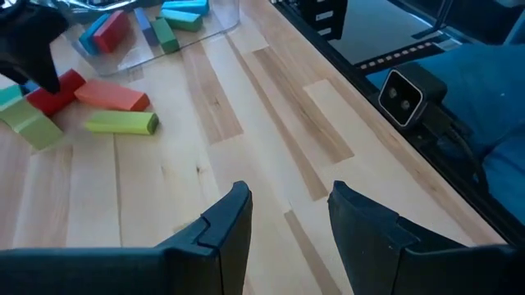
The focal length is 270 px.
If the image centre were the origin and the x-axis pointed left, would the green notched block at (17, 110)'s x value be negative or positive? -> Positive.
To approach the small green block at (38, 130) from its side facing toward the gripper, should you come in from the right or left, in the camera's view? -> Right.
